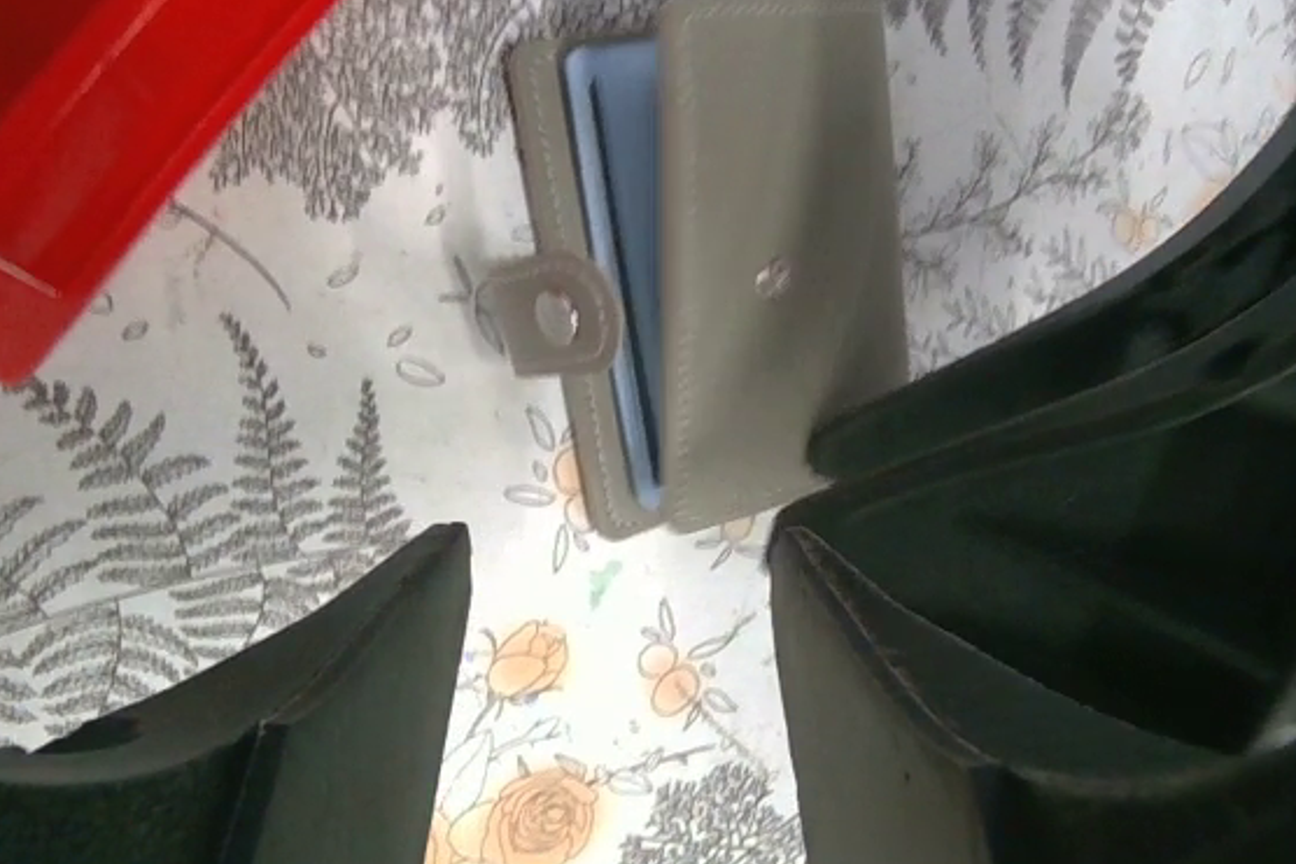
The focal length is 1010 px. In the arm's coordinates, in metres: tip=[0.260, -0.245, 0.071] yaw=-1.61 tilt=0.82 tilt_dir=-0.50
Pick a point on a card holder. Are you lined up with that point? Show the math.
Card holder: pixel (779, 210)
Spot straight below the gripper: (487, 465)
Gap right in the picture ≈ 0.054 m
Gap up in the picture ≈ 0.052 m
Picture right, in the arm's axes = (cos(yaw), sin(yaw)) = (cos(-1.61), sin(-1.61)) = (-0.039, -0.999)
Picture up, in the arm's axes = (-sin(yaw), cos(yaw)) = (0.999, -0.039)
Move = gap right × picture right + gap up × picture up = 0.054 × (-0.039, -0.999) + 0.052 × (0.999, -0.039) = (0.050, -0.056) m
Target = tip + move = (0.260, -0.245) + (0.050, -0.056) = (0.310, -0.301) m
Distance to move = √(0.050² + (-0.056)²) = 0.075 m
Lined up (within 0.02 m)? 0.075 ≥ 0.02, so no
